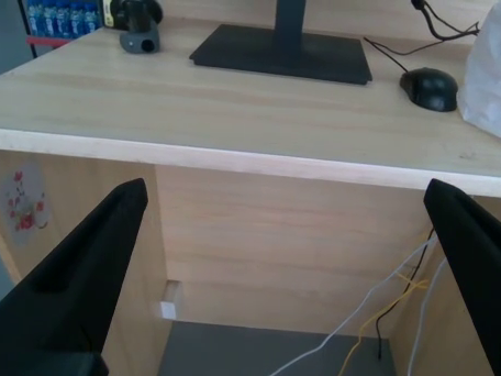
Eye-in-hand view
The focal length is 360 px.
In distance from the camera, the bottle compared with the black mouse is farther.
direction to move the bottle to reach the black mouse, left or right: right
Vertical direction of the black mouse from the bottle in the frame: down
